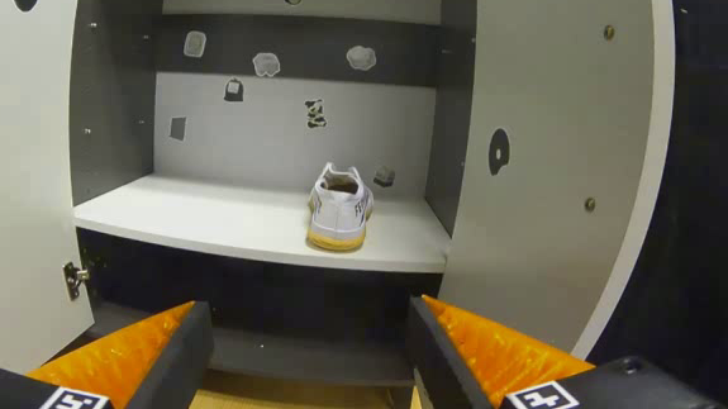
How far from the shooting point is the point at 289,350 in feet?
1.753

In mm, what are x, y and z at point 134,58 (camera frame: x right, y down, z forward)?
(-368, -254, 537)

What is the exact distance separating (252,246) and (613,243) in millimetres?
379

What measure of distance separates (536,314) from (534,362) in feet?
0.512

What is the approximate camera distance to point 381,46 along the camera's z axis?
0.638 meters

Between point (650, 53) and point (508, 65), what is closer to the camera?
point (650, 53)

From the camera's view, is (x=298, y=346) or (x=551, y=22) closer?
(x=551, y=22)

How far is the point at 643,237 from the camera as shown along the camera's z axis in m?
0.168

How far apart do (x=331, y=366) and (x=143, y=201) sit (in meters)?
0.374

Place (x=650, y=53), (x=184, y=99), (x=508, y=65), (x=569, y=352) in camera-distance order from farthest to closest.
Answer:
(x=184, y=99) > (x=508, y=65) > (x=569, y=352) > (x=650, y=53)

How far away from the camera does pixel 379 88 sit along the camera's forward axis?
66.2 centimetres

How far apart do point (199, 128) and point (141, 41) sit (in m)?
0.208

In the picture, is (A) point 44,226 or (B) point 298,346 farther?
(B) point 298,346

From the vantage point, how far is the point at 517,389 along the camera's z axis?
9.2 centimetres

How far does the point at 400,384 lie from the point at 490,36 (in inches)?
18.75

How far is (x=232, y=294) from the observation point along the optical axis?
65.2 cm

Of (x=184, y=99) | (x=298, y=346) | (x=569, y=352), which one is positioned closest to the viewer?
(x=569, y=352)

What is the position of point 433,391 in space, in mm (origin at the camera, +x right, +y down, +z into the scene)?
(24, 71, 120)

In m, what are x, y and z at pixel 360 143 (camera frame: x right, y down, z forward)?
(-0.006, -0.118, 0.694)

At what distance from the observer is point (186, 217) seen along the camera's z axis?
1.679 ft

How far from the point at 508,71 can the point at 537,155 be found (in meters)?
0.093

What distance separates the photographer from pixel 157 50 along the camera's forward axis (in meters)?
0.609

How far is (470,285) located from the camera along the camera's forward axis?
14.55 inches
